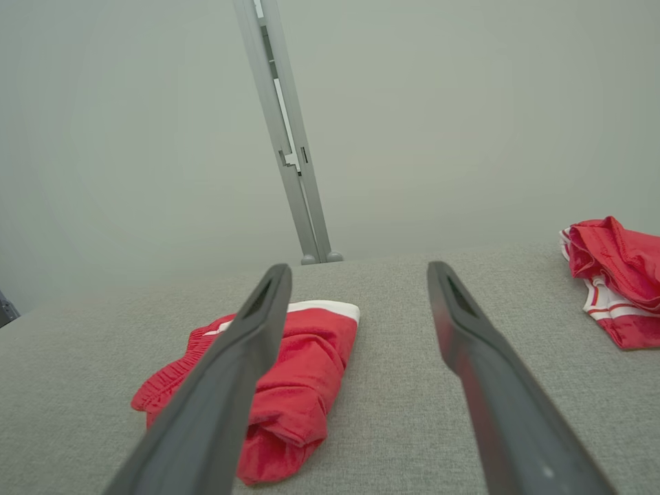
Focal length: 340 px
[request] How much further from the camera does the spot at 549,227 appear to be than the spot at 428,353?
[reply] 0.445 m
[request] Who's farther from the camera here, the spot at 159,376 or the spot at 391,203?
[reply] The spot at 391,203
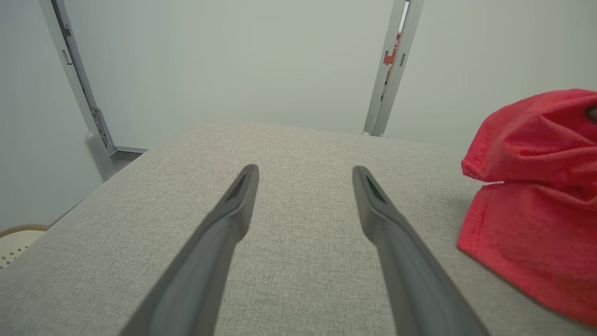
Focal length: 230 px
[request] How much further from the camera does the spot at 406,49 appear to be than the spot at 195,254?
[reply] 0.586 m
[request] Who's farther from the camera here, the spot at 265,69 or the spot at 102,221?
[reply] The spot at 265,69
